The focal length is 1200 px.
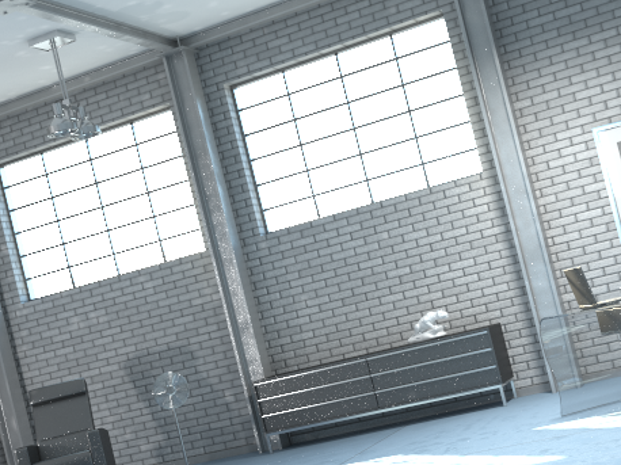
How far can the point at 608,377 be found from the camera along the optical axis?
8589 mm

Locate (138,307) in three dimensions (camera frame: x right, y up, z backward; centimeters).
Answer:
(-172, -75, -1195)

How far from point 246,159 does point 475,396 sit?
3.15 m

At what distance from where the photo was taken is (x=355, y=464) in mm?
8629

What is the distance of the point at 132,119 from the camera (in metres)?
12.1

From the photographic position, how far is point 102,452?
33.8ft

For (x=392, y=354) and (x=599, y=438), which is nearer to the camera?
(x=599, y=438)

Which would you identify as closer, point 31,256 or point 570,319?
point 570,319

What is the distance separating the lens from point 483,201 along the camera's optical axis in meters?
10.8

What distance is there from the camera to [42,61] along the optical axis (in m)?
11.1

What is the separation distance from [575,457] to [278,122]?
5.80 m

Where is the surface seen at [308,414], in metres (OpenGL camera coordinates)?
(-0.02, -1.64, -10.78)

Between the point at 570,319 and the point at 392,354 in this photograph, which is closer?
the point at 570,319

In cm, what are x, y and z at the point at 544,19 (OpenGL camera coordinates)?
(200, 182, -1056)

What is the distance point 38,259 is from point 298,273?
3011 millimetres

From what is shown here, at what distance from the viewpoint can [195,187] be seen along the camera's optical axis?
1139 centimetres

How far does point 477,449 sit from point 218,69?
17.0ft

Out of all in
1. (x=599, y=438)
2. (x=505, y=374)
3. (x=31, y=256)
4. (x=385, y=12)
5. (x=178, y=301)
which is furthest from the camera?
(x=31, y=256)

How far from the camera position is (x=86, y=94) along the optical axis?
12128 millimetres

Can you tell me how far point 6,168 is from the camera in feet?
41.7

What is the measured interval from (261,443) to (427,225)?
2567 mm

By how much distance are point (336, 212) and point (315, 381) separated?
5.53 ft

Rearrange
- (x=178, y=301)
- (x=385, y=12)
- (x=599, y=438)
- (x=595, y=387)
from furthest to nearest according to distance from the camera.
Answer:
(x=178, y=301) > (x=385, y=12) > (x=595, y=387) > (x=599, y=438)
